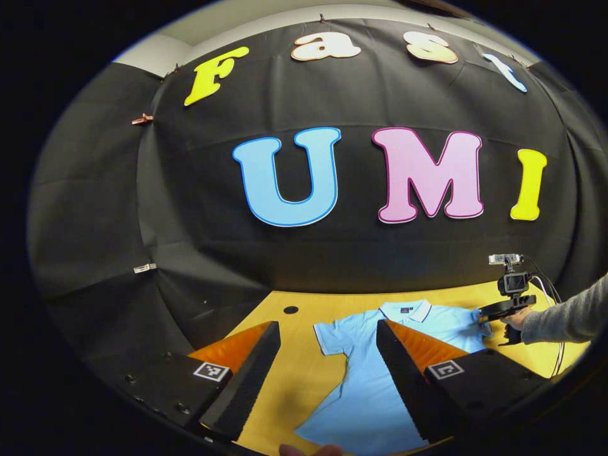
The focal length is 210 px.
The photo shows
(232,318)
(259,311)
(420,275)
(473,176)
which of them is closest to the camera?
(473,176)

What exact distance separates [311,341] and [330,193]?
0.49 metres

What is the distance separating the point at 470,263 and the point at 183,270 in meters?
1.11

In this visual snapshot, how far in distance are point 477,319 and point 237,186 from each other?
90.7 centimetres

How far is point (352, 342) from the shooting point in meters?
0.47

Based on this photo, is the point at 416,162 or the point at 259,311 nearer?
the point at 416,162

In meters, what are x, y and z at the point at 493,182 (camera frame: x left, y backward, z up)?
(-0.610, -0.429, 0.179)

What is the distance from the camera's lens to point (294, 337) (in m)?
0.53

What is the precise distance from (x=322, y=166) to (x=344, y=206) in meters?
0.15

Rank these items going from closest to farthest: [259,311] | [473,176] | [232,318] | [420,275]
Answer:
[473,176] → [420,275] → [259,311] → [232,318]

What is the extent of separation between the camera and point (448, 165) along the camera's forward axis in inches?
18.34

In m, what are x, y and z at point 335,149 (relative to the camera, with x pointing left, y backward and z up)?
(-0.085, -0.538, 0.258)

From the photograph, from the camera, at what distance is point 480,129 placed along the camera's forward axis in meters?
0.39

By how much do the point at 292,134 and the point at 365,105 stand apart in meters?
0.24

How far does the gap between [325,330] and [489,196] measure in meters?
0.73

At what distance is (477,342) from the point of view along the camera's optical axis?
11.66 inches

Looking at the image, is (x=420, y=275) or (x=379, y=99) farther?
(x=420, y=275)

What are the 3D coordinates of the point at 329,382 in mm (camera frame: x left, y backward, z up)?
(-43, -328, -398)

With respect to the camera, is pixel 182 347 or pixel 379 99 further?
pixel 182 347

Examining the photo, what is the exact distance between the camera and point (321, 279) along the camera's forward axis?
71.7cm

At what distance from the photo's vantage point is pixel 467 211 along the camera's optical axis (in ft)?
1.59

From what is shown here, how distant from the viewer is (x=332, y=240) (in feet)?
2.08

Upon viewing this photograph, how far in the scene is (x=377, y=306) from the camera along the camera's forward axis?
0.62 m
